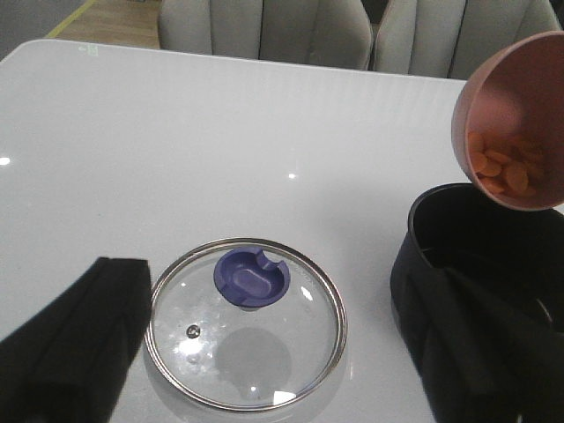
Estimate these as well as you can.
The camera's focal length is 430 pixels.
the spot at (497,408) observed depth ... 7 cm
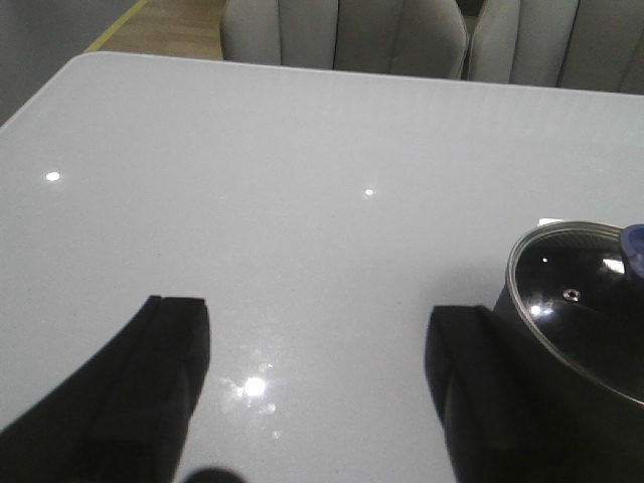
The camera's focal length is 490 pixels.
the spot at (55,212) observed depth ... 51 cm
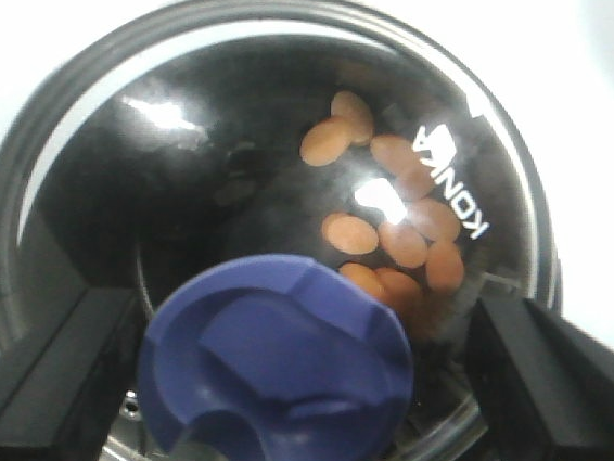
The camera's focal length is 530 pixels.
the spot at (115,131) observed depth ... 15 cm
